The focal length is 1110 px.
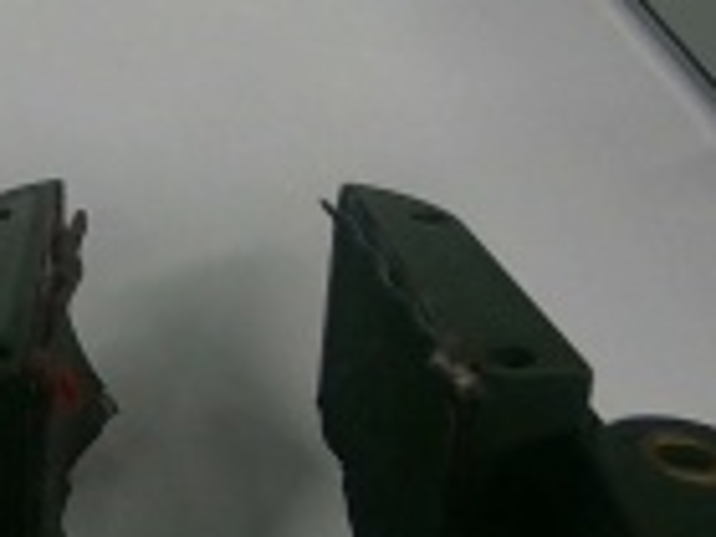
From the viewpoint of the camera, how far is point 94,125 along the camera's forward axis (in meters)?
0.129

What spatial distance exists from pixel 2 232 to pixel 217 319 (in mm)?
36

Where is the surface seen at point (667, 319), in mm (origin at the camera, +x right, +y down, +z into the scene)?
(33, 6, 136)

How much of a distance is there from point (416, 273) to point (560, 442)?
1.7cm

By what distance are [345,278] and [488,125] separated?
57mm

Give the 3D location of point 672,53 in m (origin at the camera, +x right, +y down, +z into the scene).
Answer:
(0.040, -0.028, 0.159)

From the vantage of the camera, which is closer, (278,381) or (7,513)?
(7,513)

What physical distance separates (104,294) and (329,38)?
0.160 ft

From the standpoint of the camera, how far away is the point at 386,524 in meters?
0.085

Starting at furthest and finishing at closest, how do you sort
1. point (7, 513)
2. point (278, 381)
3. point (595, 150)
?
1. point (595, 150)
2. point (278, 381)
3. point (7, 513)

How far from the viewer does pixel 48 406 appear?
0.075 meters

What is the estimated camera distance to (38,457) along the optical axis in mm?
72

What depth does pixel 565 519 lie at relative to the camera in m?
0.075

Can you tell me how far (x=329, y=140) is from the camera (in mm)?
137

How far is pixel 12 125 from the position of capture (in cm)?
12.6

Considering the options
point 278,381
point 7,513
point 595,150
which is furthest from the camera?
point 595,150

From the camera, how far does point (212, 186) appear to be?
0.422 ft

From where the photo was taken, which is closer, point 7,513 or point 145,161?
point 7,513

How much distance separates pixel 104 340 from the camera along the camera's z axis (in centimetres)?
11.5

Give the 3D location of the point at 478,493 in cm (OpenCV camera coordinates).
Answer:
(0.7, 1.5, 7.6)

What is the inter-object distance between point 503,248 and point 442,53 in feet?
0.097
